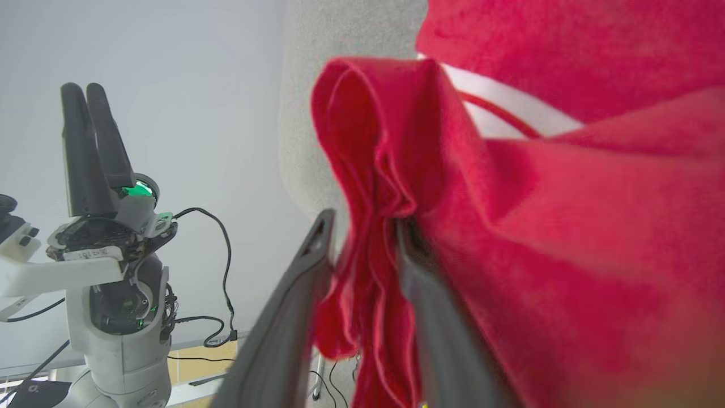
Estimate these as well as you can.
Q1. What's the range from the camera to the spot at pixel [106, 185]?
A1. 7.1 inches

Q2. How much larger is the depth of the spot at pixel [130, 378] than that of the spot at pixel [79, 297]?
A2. 1.8 inches

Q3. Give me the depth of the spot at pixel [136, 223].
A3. 7.9 inches

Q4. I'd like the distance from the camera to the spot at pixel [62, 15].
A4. 15.8 inches

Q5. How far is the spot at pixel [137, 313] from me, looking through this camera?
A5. 8.4 inches

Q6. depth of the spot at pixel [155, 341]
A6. 9.3 inches

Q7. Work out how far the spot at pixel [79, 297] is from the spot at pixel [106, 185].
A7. 3.7 inches

